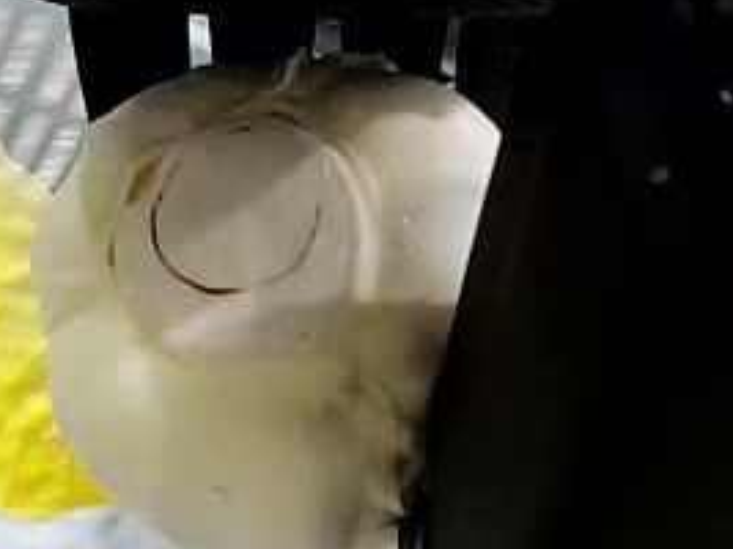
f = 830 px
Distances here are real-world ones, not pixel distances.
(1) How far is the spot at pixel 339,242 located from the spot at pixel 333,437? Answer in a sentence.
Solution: The spot at pixel 339,242 and the spot at pixel 333,437 sit about 2.0 cm from each other.
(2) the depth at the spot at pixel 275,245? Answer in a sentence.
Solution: The camera sees the spot at pixel 275,245 at a depth of 8.7 cm.
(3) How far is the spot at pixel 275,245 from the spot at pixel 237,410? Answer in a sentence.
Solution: The vector from the spot at pixel 275,245 to the spot at pixel 237,410 has a length of 1.7 cm.
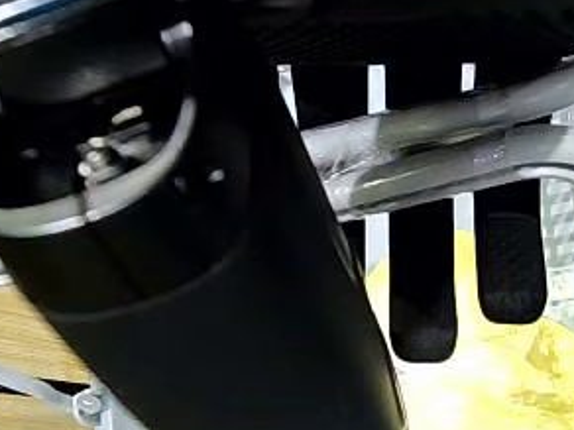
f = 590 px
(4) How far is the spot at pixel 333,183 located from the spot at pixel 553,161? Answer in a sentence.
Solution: The spot at pixel 333,183 and the spot at pixel 553,161 sit about 3.6 cm from each other.
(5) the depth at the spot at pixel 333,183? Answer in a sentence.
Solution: The camera sees the spot at pixel 333,183 at a depth of 10.0 cm.
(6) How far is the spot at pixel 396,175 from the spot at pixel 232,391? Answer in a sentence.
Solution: The vector from the spot at pixel 396,175 to the spot at pixel 232,391 has a length of 4.5 cm.
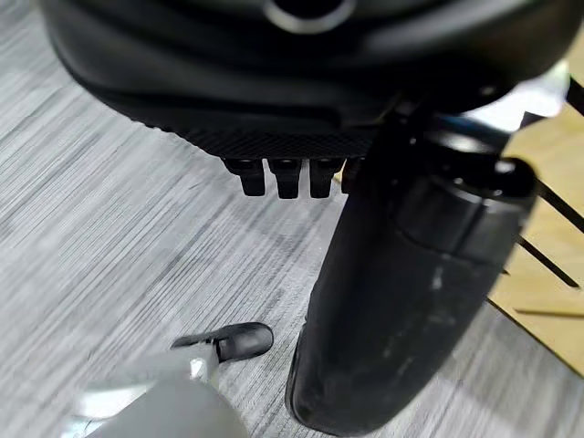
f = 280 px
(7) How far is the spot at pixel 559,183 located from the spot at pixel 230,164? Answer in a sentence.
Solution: The spot at pixel 559,183 and the spot at pixel 230,164 sit about 36.0 cm from each other.
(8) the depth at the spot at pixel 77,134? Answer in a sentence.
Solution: The camera sees the spot at pixel 77,134 at a depth of 62.8 cm.
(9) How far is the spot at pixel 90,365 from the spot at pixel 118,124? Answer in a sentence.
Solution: The vector from the spot at pixel 90,365 to the spot at pixel 118,124 has a length of 51.8 cm.
